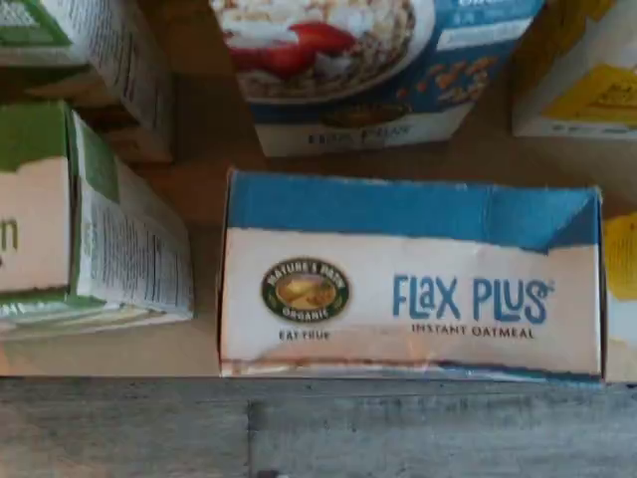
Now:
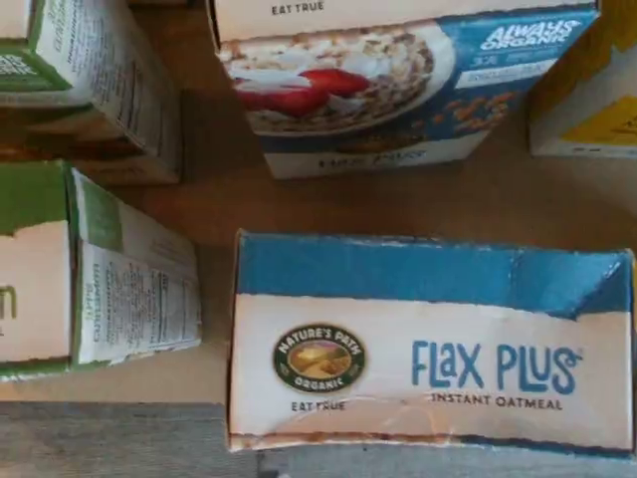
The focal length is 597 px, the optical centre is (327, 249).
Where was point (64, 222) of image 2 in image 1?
[64, 158]
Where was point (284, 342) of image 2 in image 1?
[272, 274]
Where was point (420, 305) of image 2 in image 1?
[402, 240]
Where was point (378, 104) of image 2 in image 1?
[364, 66]
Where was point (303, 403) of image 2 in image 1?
[290, 332]
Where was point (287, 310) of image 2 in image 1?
[275, 244]
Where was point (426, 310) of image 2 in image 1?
[407, 245]
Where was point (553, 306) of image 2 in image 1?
[526, 241]
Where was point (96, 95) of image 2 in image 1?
[94, 55]
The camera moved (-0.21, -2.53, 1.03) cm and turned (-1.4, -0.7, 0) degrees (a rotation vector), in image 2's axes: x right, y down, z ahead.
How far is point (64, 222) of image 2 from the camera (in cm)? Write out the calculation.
Match in image 1: (64, 158)
Lens distortion: small
Corrected for the turn = (64, 158) rotated by (1.4, 0.7, 0) degrees = (72, 144)
Shift in y = 144 - 222 = -78 px
Pixels from centre = 144 - 249 = -105 px
Depth = (focal length * move down - pixels from centre * move ahead) / shift = (597 * (-2.53) - (-105) * 1.03) / (-78) = (-1510.41 - (-108.15)) / (-78) = -1402.26 / (-78) = 18.0 cm
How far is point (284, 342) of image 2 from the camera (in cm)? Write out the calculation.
Match in image 1: (272, 274)
Lens distortion: small
Corrected for the turn = (272, 274) rotated by (1.4, 0.7, 0) degrees = (279, 259)
Shift in y = 259 - 342 = -83 px
Pixels from centre = 259 - 249 = 10 px
Depth = (focal length * move down - pixels from centre * move ahead) / shift = (597 * (-2.53) - 10 * 1.03) / (-83) = (-1510.41 - 10.3) / (-83) = -1520.71 / (-83) = 18.3 cm
